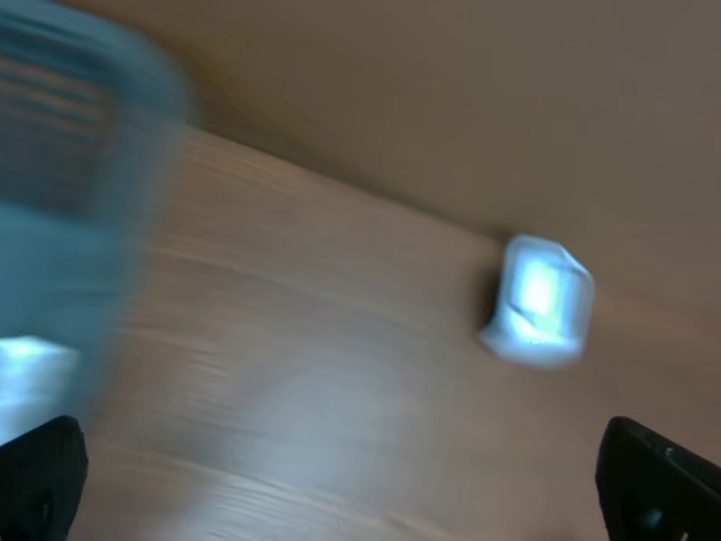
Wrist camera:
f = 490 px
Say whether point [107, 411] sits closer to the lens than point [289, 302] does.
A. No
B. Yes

B. Yes

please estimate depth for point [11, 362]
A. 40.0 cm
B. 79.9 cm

A. 40.0 cm

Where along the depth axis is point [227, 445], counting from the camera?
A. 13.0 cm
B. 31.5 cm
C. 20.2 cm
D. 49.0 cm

D. 49.0 cm

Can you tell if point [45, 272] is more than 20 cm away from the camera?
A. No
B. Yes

B. Yes

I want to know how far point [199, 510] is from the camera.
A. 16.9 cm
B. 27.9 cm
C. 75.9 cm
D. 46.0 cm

D. 46.0 cm

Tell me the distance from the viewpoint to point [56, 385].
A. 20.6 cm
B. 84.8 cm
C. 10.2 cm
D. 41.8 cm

D. 41.8 cm

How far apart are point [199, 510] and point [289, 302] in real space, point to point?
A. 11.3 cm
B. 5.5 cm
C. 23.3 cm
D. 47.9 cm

C. 23.3 cm

